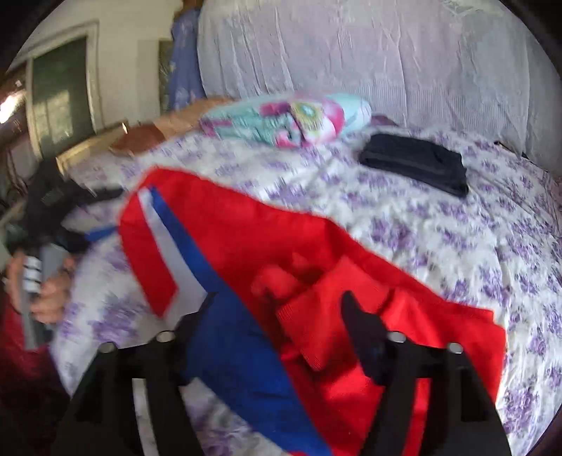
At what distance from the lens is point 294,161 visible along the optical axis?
15.21 inches

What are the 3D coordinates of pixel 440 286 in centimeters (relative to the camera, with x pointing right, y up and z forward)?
(15.9, -4.7, 17.0)

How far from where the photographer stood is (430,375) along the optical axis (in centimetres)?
5.7

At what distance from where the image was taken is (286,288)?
151 mm

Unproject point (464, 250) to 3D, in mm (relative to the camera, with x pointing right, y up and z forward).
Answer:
(231, -14, 203)

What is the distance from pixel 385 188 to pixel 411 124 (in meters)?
0.479

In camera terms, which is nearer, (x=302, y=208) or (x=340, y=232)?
(x=340, y=232)

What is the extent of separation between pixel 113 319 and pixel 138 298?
34mm

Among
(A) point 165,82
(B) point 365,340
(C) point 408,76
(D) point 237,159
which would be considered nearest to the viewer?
(B) point 365,340

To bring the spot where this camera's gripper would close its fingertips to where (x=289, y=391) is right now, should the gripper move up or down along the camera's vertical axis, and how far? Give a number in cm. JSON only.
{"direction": "down", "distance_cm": 5.8}

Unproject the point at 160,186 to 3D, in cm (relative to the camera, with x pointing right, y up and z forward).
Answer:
(-15.8, 6.8, 24.3)

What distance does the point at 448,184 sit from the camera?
1.095 feet

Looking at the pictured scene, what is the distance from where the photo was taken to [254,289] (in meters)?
0.168

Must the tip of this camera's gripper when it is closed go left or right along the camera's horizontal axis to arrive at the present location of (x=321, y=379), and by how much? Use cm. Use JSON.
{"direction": "right", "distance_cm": 2.3}

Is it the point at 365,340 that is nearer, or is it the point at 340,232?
the point at 365,340

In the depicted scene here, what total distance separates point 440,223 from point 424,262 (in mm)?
101

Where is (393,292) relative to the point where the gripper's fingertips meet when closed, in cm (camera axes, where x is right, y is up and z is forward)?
(7.6, 0.0, 0.5)

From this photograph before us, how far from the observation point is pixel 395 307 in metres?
0.124

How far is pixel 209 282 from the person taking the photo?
183 millimetres

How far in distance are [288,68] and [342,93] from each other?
0.905ft

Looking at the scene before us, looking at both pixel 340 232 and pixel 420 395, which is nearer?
pixel 420 395

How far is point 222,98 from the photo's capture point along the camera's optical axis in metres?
0.805

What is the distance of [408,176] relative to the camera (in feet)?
1.227

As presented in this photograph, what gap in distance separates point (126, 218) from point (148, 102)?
165.8cm

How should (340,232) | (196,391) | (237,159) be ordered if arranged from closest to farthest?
(196,391) < (340,232) < (237,159)

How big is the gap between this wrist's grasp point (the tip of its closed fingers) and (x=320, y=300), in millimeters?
23

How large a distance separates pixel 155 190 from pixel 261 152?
10.86 inches
